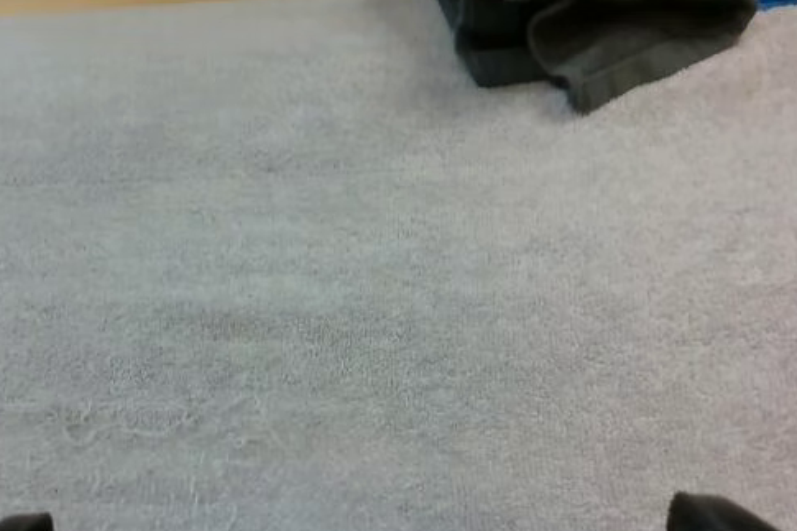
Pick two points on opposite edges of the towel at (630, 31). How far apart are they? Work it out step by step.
True size ≈ 16.2 cm
Endpoints: (454, 31), (741, 31)
Size in pixels = 741 − 454 = 287 px
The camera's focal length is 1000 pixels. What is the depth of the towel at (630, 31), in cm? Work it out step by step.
Distance from the camera = focal length × true size / size in pixels = 1000 × 16.2 / 287 = 56.4 cm
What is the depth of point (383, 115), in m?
0.569
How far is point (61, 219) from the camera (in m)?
0.545
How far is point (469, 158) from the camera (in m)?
0.531
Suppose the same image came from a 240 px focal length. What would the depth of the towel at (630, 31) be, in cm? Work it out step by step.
Distance from the camera = focal length × true size / size in pixels = 240 × 16.2 / 287 = 13.5 cm
